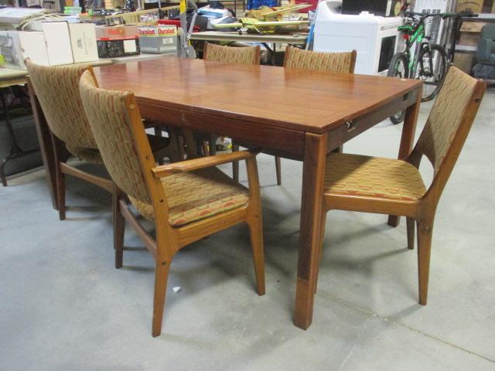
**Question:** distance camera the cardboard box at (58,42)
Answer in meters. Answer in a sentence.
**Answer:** The distance between the camera and the cardboard box at (58,42) comes out to 3.61 meters.

